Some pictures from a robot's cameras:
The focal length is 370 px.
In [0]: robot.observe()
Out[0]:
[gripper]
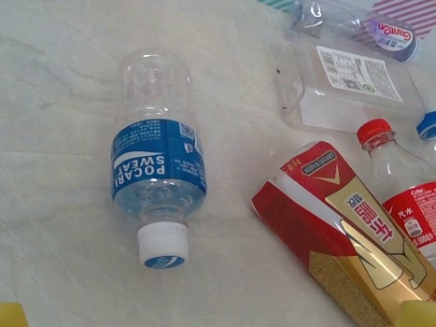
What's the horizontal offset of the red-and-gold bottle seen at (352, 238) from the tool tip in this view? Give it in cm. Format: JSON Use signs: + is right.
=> {"right_cm": 9.4}
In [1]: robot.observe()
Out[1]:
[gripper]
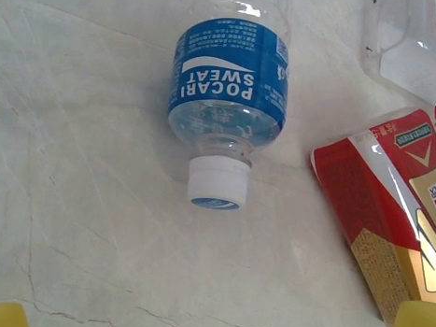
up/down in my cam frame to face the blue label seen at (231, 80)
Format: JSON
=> {"value": "up"}
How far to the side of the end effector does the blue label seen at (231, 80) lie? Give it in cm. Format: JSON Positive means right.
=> {"right_cm": 1.0}
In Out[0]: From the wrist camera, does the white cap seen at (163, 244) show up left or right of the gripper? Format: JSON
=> {"value": "left"}
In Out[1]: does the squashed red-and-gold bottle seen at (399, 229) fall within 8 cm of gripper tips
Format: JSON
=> {"value": false}
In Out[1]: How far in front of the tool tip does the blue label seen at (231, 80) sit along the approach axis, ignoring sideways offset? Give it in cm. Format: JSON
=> {"value_cm": 10.4}
